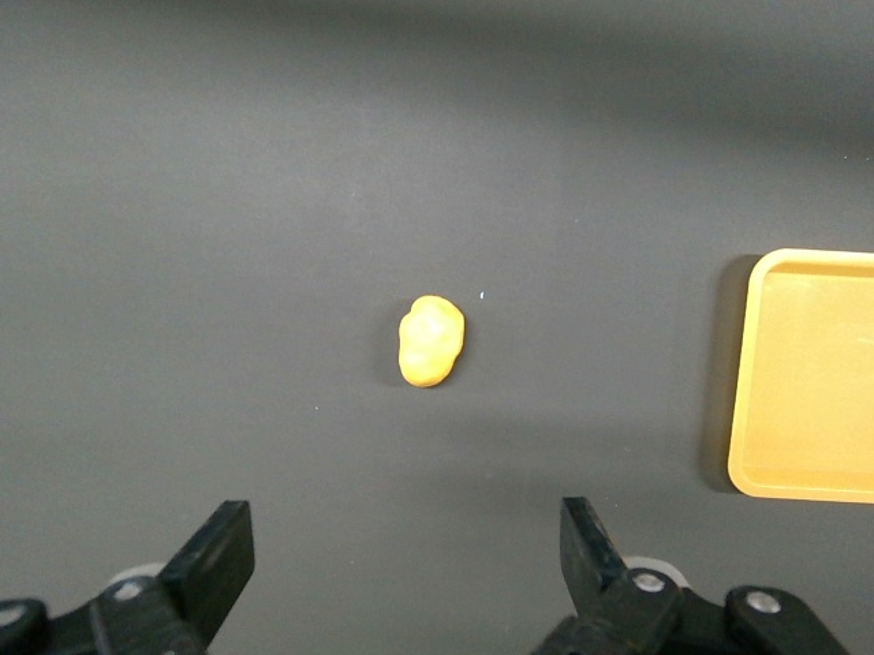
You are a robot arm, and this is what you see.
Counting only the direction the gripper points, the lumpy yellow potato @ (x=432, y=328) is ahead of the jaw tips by 36.2 centimetres.
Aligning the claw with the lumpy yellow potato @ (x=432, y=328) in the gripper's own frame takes 0.1 centimetres to the right and 3.6 centimetres up.
